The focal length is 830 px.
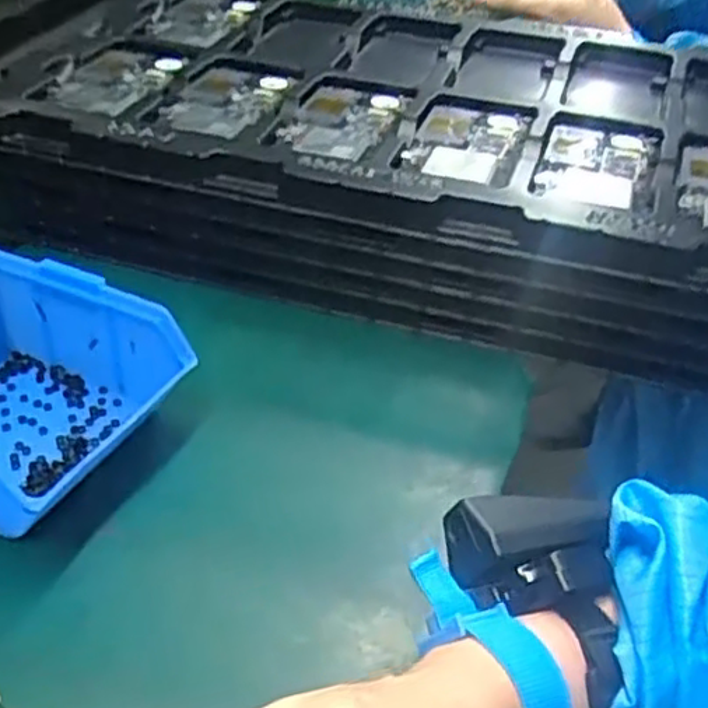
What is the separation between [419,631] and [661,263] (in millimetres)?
242

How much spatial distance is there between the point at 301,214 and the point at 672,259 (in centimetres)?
20.7

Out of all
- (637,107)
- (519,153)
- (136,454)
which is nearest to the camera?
(136,454)

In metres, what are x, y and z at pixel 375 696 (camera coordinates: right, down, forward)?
(0.006, 0.099, 0.231)

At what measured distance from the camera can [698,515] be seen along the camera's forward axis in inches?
11.67

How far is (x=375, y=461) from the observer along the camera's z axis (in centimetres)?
43.8

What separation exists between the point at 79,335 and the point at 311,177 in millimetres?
160

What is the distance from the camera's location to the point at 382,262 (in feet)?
1.650

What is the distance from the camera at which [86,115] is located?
1.773 feet

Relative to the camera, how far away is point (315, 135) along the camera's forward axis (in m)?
0.556

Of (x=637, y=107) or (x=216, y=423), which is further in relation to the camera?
(x=637, y=107)

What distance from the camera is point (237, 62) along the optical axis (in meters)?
0.645

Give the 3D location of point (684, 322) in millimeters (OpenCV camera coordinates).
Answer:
(181, -16, 467)

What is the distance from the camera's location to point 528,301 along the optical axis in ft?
1.598

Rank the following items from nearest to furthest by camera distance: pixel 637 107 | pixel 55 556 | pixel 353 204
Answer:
pixel 55 556, pixel 353 204, pixel 637 107

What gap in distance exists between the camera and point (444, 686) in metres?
0.252

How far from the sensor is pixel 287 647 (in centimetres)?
33.8

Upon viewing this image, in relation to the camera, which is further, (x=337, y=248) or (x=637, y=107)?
(x=637, y=107)

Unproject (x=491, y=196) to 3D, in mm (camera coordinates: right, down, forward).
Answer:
(78, -87, 488)

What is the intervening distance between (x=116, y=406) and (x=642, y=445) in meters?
0.618

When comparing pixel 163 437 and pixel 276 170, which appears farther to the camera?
pixel 276 170

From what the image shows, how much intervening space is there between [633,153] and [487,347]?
164 millimetres

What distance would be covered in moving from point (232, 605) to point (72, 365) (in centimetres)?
17.7
